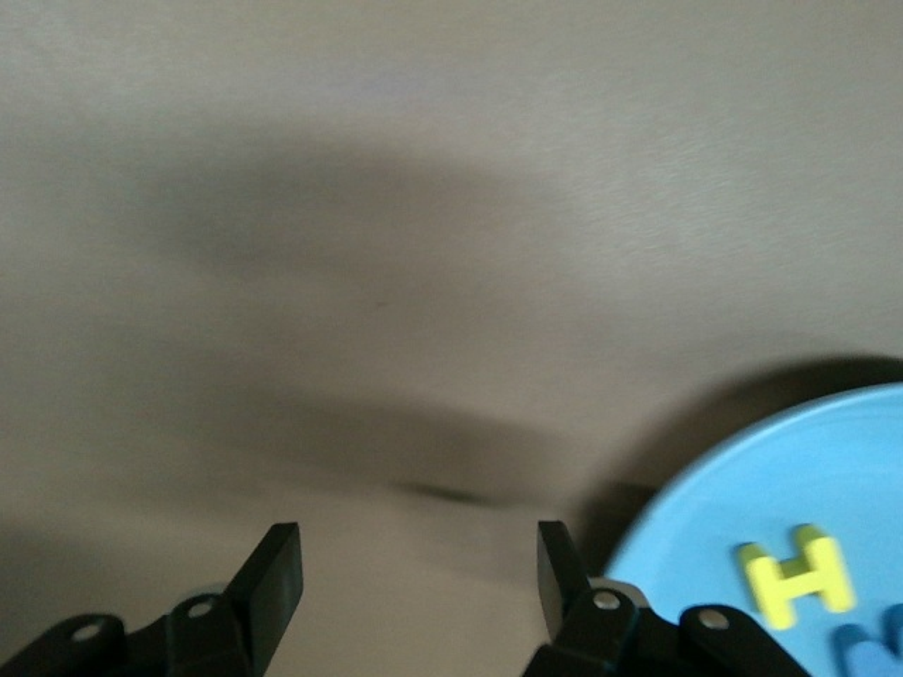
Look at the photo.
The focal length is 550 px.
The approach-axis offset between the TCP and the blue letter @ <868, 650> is 2.2 cm.
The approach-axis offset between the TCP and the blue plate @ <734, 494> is 1.3 cm.
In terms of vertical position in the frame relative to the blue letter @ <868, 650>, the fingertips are further up.
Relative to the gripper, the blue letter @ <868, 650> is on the right.
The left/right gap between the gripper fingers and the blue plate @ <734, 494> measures 10.2 cm to the right.
